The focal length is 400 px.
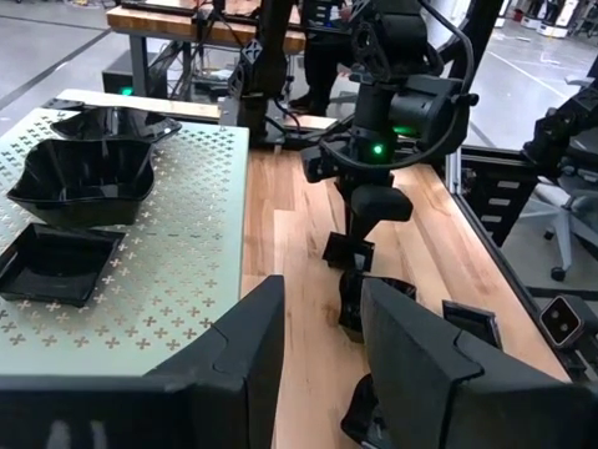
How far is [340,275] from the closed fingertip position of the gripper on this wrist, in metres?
0.406

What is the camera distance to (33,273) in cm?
24.0

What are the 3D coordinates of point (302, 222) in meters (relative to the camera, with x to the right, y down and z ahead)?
(0.004, -0.003, 0.589)

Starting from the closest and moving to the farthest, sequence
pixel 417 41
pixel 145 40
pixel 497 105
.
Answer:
pixel 417 41
pixel 145 40
pixel 497 105

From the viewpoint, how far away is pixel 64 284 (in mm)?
238

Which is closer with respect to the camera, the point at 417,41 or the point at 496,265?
the point at 417,41

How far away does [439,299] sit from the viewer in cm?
49.8

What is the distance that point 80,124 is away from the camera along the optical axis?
1.220ft

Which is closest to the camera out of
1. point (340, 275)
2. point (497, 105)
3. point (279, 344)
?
point (279, 344)

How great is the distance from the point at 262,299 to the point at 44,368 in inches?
6.81

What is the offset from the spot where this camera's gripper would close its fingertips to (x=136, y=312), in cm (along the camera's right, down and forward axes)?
(-10.4, 3.2, 12.5)

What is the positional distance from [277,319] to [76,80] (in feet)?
11.943

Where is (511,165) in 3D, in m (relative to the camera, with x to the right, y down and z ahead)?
(0.418, -0.116, 0.797)

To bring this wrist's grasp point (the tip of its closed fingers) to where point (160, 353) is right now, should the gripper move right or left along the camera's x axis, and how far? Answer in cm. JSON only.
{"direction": "left", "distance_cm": 8.4}

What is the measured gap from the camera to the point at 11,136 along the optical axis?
0.381 m

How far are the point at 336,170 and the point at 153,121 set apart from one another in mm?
209

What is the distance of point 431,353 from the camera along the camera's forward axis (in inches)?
2.65

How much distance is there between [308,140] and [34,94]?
9.451 ft

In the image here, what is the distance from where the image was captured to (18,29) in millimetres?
3986

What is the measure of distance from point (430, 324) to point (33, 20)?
18.200 ft

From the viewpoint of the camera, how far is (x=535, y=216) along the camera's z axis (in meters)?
2.086

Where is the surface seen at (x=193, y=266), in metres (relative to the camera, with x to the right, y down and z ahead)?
(-0.072, 0.028, 0.273)

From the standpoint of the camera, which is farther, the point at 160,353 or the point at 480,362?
the point at 160,353

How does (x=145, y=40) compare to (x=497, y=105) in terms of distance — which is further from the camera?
(x=497, y=105)

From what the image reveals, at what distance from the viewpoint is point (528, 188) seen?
821 mm

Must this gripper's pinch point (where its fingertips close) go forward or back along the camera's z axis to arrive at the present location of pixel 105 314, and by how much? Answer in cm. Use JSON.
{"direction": "forward", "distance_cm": 12.0}

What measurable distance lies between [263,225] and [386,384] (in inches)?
19.44
